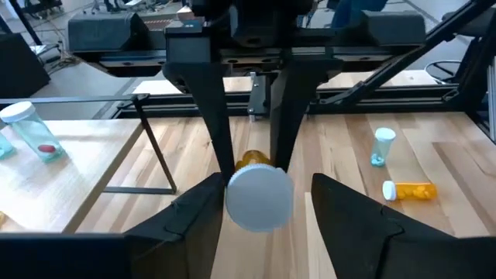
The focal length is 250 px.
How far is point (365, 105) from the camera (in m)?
0.497
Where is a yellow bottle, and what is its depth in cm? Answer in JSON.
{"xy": [405, 190], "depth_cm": 34.1}
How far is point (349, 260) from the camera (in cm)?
7.6
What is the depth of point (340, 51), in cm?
12.8
